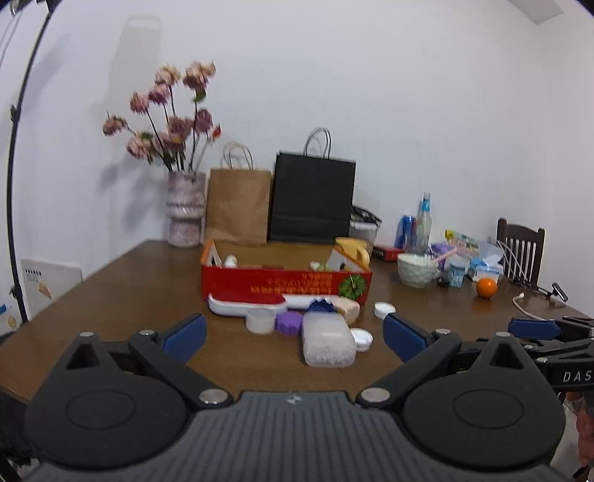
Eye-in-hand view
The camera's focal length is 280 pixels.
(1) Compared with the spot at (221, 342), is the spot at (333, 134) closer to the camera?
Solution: No
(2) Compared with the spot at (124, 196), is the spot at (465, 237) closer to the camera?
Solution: No
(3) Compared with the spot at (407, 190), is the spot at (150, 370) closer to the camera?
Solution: Yes
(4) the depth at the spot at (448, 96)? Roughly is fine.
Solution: Roughly 94 cm
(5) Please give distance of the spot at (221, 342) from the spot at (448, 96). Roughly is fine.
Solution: Roughly 124 cm
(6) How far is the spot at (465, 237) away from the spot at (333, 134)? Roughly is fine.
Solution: Roughly 70 cm
